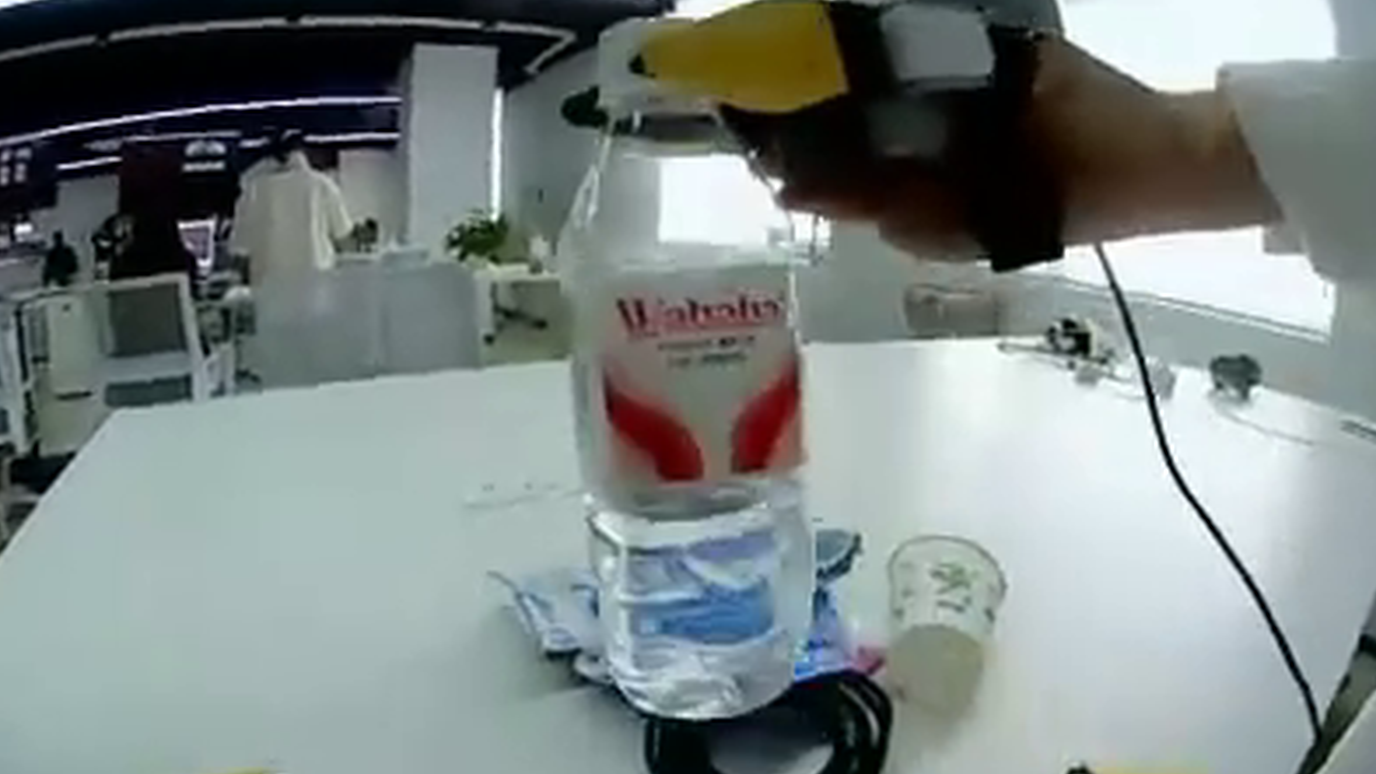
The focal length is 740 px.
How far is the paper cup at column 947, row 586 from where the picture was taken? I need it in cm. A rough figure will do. 37 centimeters.
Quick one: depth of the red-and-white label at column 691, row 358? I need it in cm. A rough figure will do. 16 centimeters.
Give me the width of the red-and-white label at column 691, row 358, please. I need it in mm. 48 millimeters.
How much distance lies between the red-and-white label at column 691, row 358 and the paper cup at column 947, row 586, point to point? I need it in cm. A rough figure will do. 27 centimeters.
